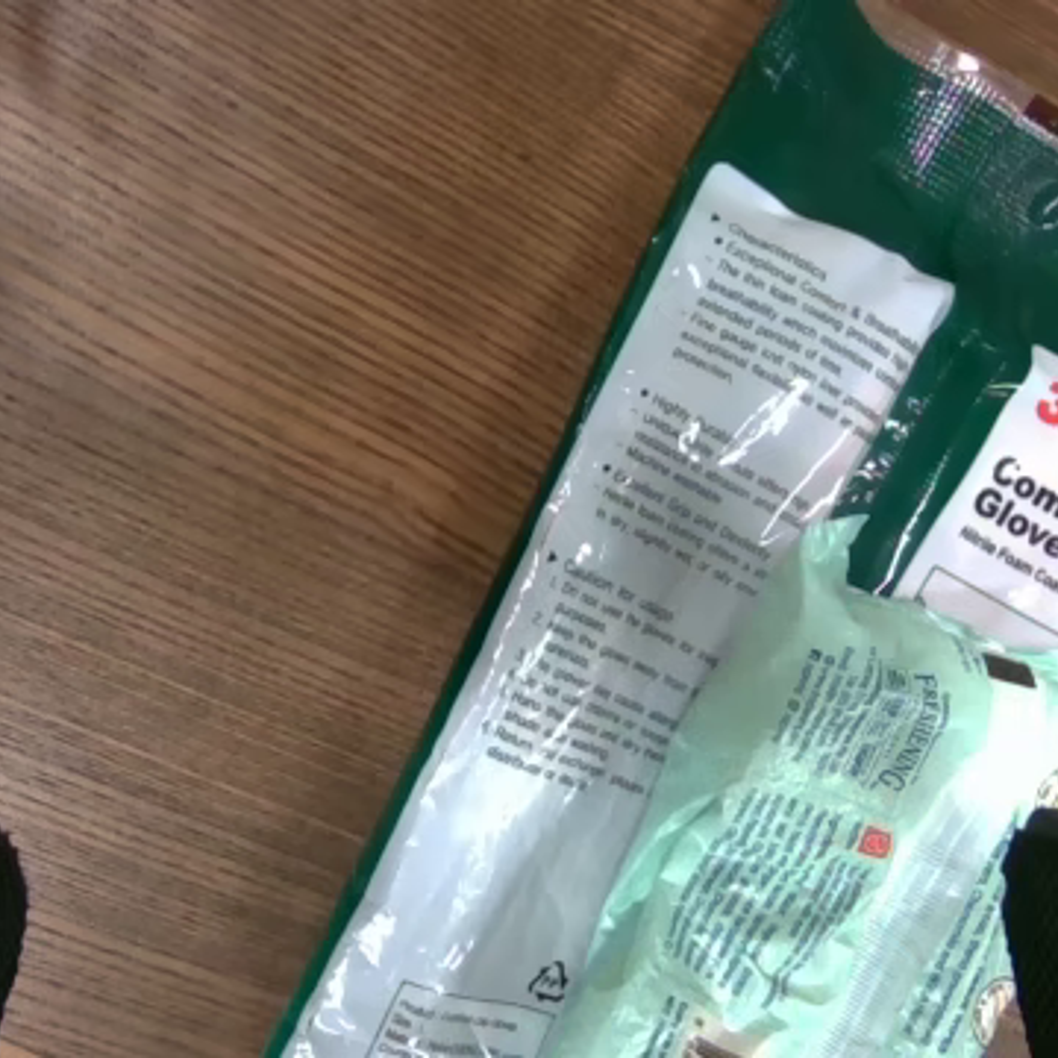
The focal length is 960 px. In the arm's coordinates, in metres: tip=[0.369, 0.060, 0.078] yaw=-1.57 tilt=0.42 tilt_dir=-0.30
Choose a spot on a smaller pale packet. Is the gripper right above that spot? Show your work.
Smaller pale packet: at (880, 736)
Going straight down, the gripper lands at: (455, 678)
Offset right in the picture ≈ 0.064 m
Offset up in the picture ≈ -0.001 m
Picture right, in the arm's axes = (cos(yaw), sin(yaw)) = (cos(-1.57), sin(-1.57)) = (0.001, -1.000)
Picture up, in the arm's axes = (-sin(yaw), cos(yaw)) = (1.000, 0.001)
Move = offset right · picture right + offset up · picture up = 0.064 · (0.001, -1.000) + (-0.001) · (1.000, 0.001) = (-0.001, -0.064) m
Target = tip + move = (0.369, 0.060) + (-0.001, -0.064) = (0.368, -0.004) m
Distance to move = √((-0.001)² + (-0.064)²) = 0.064 m
Lined up (within 0.02 m)? 0.064 ≥ 0.02, so no
